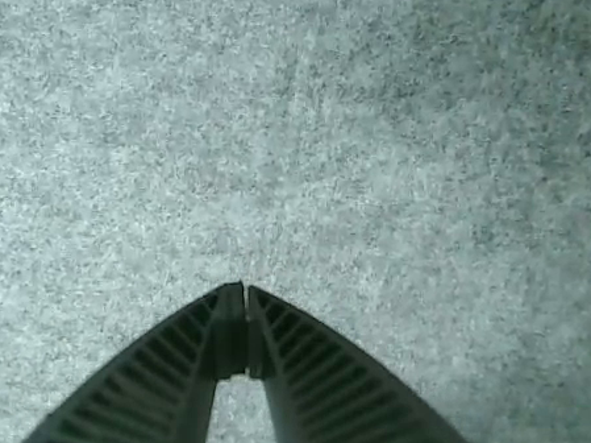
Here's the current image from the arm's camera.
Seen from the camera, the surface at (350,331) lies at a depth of 24.5 centimeters.
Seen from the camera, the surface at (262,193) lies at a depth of 23.0 centimeters.
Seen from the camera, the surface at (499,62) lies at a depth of 21.6 centimeters.
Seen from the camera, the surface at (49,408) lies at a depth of 25.8 centimeters.
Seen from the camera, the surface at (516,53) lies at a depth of 21.5 centimeters.
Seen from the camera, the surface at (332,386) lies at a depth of 9.6 centimeters.
